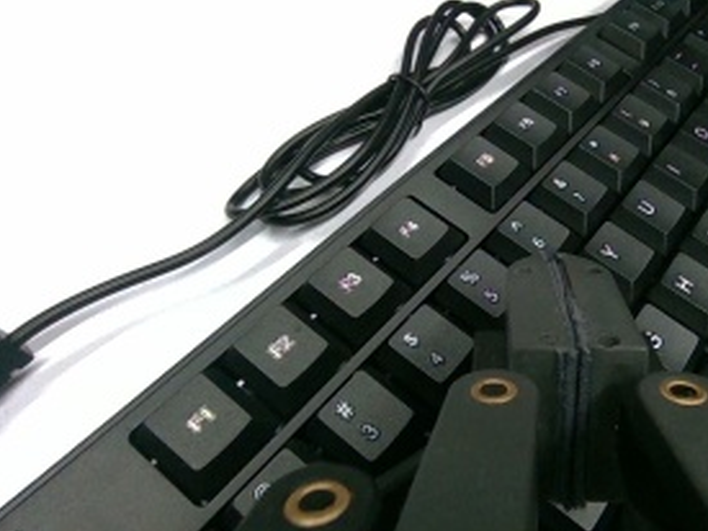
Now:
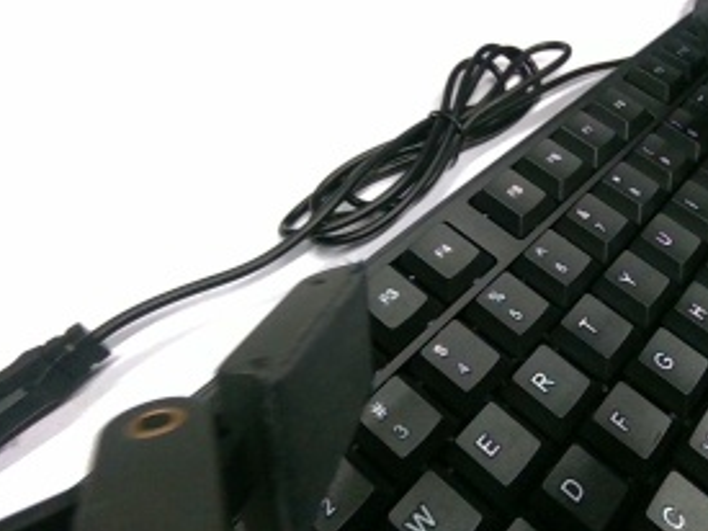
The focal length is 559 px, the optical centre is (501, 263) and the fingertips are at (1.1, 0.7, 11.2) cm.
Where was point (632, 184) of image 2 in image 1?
[610, 149]
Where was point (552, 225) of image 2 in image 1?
[526, 196]
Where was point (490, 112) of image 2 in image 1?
[455, 74]
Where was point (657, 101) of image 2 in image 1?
[634, 60]
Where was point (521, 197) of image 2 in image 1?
[492, 166]
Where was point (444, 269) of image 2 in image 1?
[410, 248]
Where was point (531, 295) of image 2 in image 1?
[507, 273]
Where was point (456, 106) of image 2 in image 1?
[418, 69]
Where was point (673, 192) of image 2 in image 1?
[653, 156]
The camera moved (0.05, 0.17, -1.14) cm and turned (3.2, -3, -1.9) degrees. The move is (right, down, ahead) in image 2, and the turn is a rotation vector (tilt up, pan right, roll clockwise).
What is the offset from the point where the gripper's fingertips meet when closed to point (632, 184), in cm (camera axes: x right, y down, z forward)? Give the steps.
In image 1: (610, 149)
Lens distortion: small
Corrected for the turn = (610, 149) rotated by (-3.2, 3, 1.9) degrees = (643, 184)
Parallax in x = 643 - 632 = 11 px
Pixels from centre = 643 - 501 = 142 px
Depth = (focal length * move right - pixels from centre * move ahead) / parallax = (559 * 0.05 - 142 * (-1.14)) / 11 = (27.95 - (-161.88)) / 11 = 189.83 / 11 = 17.3 cm
Right of the camera = (x - centre x) * depth / focal length = (632 - 501) * 17.3 / 559 = 4.1 cm
Down from the camera = (y - centre y) * depth / focal length = (184 - 263) * 17.3 / 559 = -2.4 cm
Offset = (right, down, depth) - fingertips = (4.1, -2.4, 17.3) - (1.1, 0.7, 11.2) = (3.0, -3.1, 6.1) cm
Between the fingers? no
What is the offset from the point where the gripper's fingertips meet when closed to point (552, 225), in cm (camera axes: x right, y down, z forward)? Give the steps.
In image 1: (526, 196)
Lens distortion: small
Corrected for the turn = (526, 196) rotated by (-3.2, 3, 1.9) degrees = (557, 229)
Parallax in x = 557 - 552 = 5 px, too small to triangulate
Depth ~ 15.4 cm
Right of the camera = (x - centre x) * depth / focal length = (552 - 501) * 15.4 / 559 = 1.4 cm
Down from the camera = (y - centre y) * depth / focal length = (225 - 263) * 15.4 / 559 = -1.0 cm
Offset = (right, down, depth) - fingertips = (1.4, -1.0, 15.4) - (1.1, 0.7, 11.2) = (0.3, -1.7, 4.2) cm
Between the fingers? no
